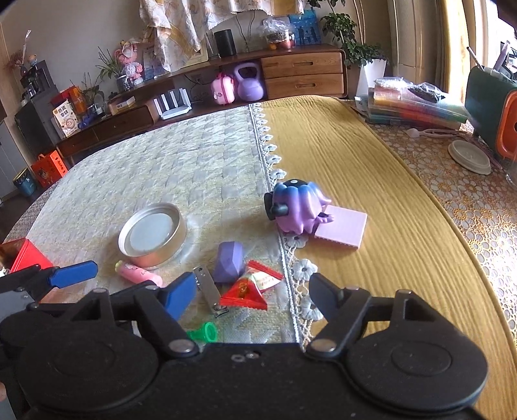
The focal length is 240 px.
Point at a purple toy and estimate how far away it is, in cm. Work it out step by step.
Position in the image: (297, 203)
Endpoints: (294, 179), (302, 232)
Size in the image = √((302 − 294)² + (232 − 179)²) = 54 px
Actual size ≈ 4.6 cm
Distance from the camera = focal length × actual size ÷ size in the image = 240 × 4.6 ÷ 54 = 20.4 cm
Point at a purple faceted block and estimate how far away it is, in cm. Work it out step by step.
Position in the image: (228, 268)
Endpoints: (215, 262), (244, 262)
Size in the image = 244 − 215 = 29 px
Actual size ≈ 2.4 cm
Distance from the camera = focal length × actual size ÷ size in the image = 240 × 2.4 ÷ 29 = 19.9 cm
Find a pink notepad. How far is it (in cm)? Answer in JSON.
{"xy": [347, 228], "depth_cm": 20.1}
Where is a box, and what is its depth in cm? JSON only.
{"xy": [49, 169], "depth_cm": 164.1}
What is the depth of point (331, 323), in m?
0.067
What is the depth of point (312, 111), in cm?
41.4
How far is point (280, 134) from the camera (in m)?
0.365
